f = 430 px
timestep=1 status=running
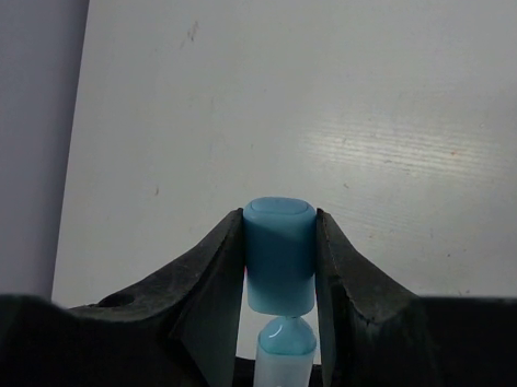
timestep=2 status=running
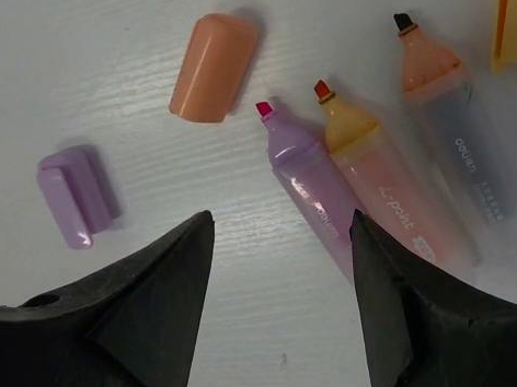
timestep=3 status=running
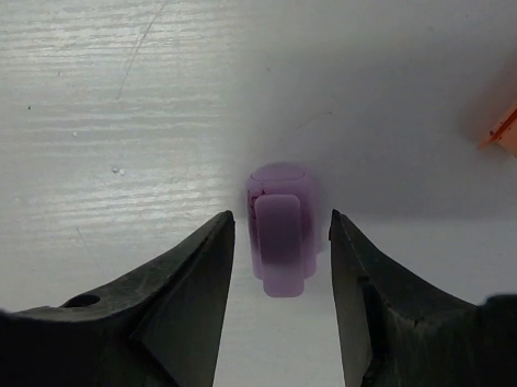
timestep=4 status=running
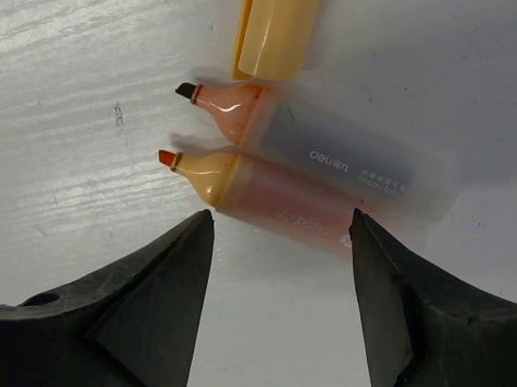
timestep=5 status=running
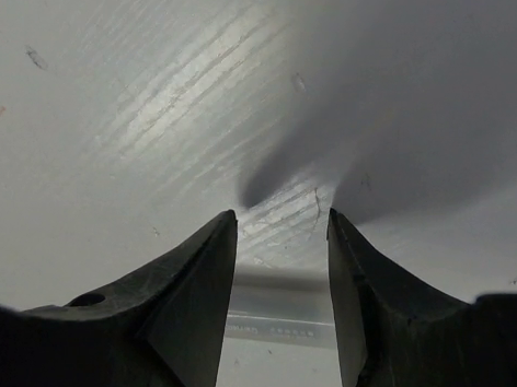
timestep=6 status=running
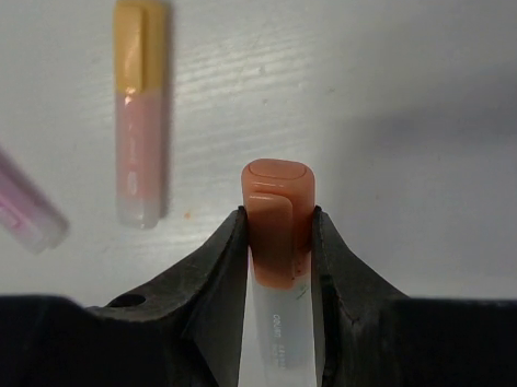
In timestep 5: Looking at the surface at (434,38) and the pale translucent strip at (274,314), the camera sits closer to the surface at (434,38).
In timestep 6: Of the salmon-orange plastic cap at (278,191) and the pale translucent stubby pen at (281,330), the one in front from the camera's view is the salmon-orange plastic cap.
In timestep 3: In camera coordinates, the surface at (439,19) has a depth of 12.5 cm.
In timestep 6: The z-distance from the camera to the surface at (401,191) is 20.9 cm.
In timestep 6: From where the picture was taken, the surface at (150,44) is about 20.6 cm away.
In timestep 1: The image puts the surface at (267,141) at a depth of 48.5 cm.
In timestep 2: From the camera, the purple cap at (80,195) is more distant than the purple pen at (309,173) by 3.7 cm.
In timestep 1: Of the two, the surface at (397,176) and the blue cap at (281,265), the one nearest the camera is the blue cap at (281,265).
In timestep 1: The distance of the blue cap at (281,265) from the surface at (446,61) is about 31.4 cm.
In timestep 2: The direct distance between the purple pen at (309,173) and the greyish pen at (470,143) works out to 6.0 cm.
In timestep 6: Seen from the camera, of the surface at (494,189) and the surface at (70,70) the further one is the surface at (70,70).
